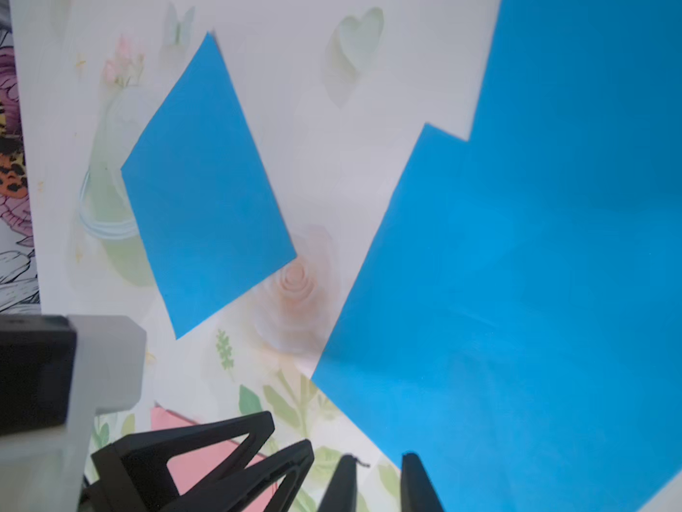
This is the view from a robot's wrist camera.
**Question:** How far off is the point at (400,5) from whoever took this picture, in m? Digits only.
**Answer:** 0.199

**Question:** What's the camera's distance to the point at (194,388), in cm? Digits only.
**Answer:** 35.1

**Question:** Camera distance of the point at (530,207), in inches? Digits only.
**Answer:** 6.4

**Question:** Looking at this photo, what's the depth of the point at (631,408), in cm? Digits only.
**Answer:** 13.8

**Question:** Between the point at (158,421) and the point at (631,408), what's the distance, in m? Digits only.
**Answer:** 0.450

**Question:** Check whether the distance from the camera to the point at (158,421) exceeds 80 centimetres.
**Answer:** Nope

